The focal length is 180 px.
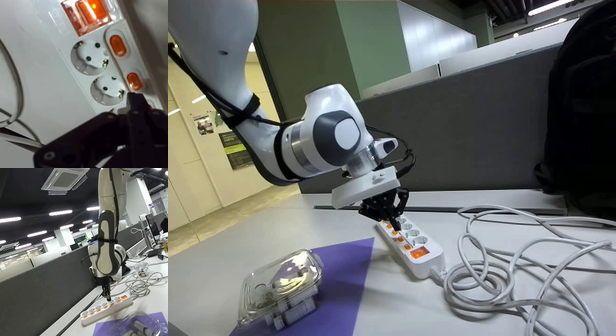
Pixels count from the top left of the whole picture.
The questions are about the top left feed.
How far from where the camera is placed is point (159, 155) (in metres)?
0.085

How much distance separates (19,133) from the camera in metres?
0.342

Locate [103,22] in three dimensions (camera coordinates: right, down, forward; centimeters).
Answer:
(1.7, -5.6, 16.3)

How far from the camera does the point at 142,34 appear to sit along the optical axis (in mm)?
195

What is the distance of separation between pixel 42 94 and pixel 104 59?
0.408 ft

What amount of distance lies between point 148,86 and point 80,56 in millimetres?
80

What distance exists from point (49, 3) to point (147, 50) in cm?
11.5

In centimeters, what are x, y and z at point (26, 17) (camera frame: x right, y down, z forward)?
(-6.6, -7.8, 22.1)

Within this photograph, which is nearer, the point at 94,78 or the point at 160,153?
the point at 160,153

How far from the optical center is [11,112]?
31.3 centimetres

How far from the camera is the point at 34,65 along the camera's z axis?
254 mm

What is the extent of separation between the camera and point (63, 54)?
190 mm

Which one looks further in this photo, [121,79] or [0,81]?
[0,81]

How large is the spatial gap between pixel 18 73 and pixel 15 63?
15mm

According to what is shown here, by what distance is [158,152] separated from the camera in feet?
0.286

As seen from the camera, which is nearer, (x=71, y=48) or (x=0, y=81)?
(x=71, y=48)

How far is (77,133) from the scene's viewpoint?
0.337 feet
